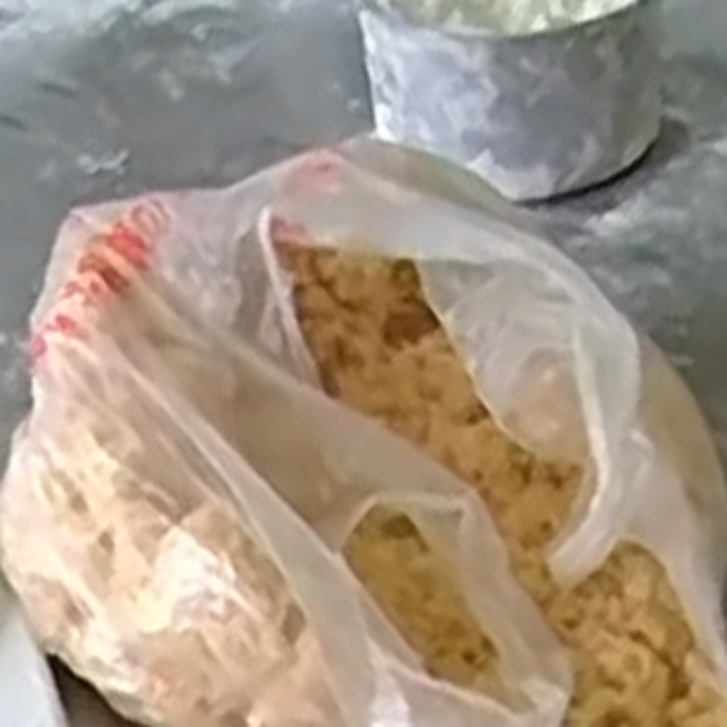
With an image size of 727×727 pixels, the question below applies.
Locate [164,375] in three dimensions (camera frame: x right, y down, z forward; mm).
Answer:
(-62, 3, 565)

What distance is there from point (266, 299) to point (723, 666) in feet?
0.606

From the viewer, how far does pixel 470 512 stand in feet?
1.803

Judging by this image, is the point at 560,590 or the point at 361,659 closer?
the point at 361,659

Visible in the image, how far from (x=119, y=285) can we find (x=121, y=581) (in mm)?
100

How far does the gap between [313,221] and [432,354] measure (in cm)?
7.2

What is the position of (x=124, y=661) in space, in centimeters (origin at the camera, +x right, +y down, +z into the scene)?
(-7.2, 9.0, 55.0)

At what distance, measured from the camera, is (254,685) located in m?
0.533

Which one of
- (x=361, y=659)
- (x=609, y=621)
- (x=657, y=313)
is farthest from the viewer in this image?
(x=657, y=313)

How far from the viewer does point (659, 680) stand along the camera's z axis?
55.5cm

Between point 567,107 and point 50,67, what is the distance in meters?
0.299

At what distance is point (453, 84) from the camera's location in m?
0.768

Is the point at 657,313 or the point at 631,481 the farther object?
the point at 657,313

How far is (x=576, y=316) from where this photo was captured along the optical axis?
1.811 feet

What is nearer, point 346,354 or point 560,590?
point 560,590

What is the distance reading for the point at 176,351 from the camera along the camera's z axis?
579 mm

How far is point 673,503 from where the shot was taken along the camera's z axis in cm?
55.3

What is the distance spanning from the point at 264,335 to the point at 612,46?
0.261 meters

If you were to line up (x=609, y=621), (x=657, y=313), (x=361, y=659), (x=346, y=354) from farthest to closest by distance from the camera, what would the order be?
1. (x=657, y=313)
2. (x=346, y=354)
3. (x=609, y=621)
4. (x=361, y=659)

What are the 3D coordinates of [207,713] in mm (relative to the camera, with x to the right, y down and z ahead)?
(-47, 105, 545)

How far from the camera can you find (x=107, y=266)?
593 mm

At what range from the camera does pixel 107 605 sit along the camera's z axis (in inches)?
21.68

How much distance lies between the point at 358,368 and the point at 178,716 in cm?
15.1
